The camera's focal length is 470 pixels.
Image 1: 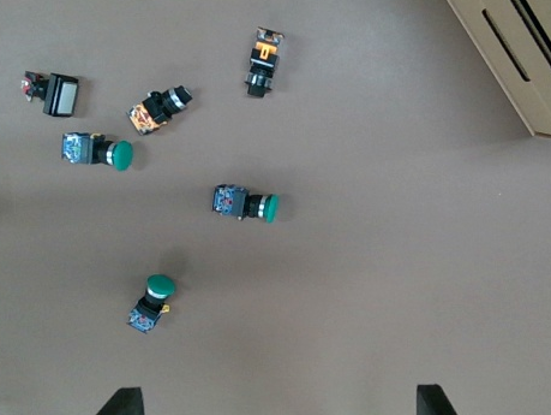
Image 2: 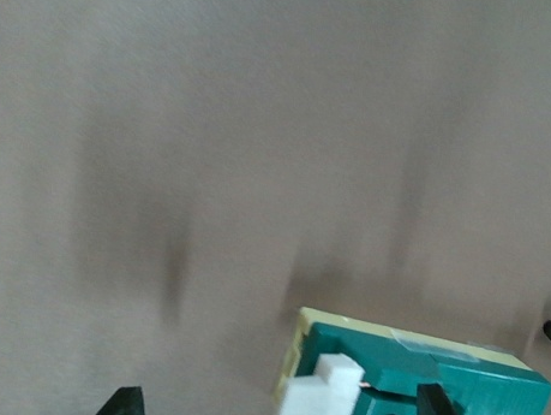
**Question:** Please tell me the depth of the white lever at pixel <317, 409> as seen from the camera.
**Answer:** 15.8 cm, roughly.

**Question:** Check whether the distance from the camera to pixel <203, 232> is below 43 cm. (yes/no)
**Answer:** yes

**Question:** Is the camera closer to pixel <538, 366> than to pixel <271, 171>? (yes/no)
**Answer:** no

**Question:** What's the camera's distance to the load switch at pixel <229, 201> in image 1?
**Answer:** Approximately 59.3 cm.

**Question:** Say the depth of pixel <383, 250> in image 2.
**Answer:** I'd estimate 20.2 cm.

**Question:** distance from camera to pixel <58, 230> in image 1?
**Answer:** About 65.8 cm.

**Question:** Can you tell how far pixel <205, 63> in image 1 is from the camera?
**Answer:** 58.7 cm from the camera.

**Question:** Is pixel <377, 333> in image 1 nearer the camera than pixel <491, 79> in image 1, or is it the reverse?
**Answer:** That would be pixel <491, 79> in image 1.

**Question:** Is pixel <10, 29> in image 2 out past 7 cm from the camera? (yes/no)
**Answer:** yes

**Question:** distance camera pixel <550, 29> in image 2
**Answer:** Looks like 20.1 cm.

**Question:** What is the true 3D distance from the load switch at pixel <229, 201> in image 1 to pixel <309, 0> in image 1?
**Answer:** Roughly 25.9 cm.

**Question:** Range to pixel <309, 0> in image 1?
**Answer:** I'd estimate 55.6 cm.

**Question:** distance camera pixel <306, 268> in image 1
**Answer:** That's 63.0 cm.

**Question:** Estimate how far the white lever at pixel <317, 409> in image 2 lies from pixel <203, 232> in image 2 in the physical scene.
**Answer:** Close to 7.8 cm.

